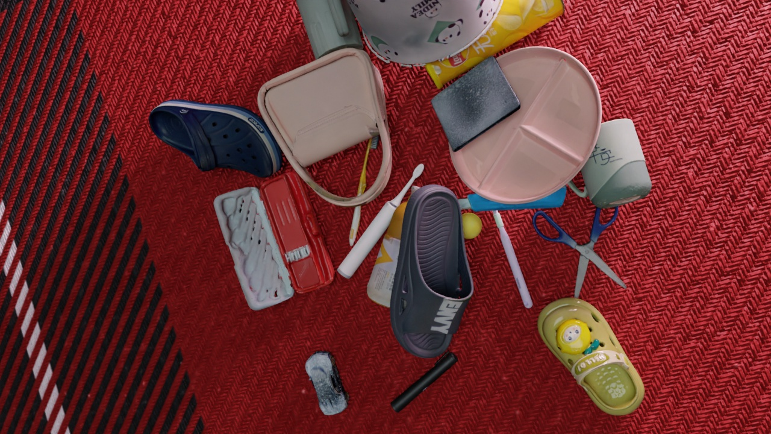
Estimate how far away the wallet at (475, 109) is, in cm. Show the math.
Edge pixels: (442, 126), (508, 81)
Physical size ≈ 12.0 cm
Size in the image = √((508 − 442)² + (126 − 81)²) = 80 px
Focal length ≈ 550 px
Depth = focal length × physical size / size in the image = 550 × 12.0 / 80 = 82.5 cm
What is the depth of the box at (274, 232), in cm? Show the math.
Edge pixels: (248, 186), (287, 300)
Physical size ≈ 19.8 cm
Size in the image = √((287 − 248)² + (300 − 186)²) = 120 px
Depth = focal length × physical size / size in the image = 550 × 19.8 / 120 = 90.8 cm
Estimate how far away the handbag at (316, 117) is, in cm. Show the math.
Edge pixels: (305, 64), (368, 203)
Physical size ≈ 24.1 cm
Size in the image = √((368 − 305)² + (203 − 64)²) = 153 px
Depth = focal length × physical size / size in the image = 550 × 24.1 / 153 = 86.6 cm
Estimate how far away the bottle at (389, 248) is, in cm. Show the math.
Edge pixels: (400, 203), (383, 306)
Physical size ≈ 16.1 cm
Size in the image = √((400 − 383)² + (306 − 203)²) = 104 px
Depth = focal length × physical size / size in the image = 550 × 16.1 / 104 = 85.1 cm
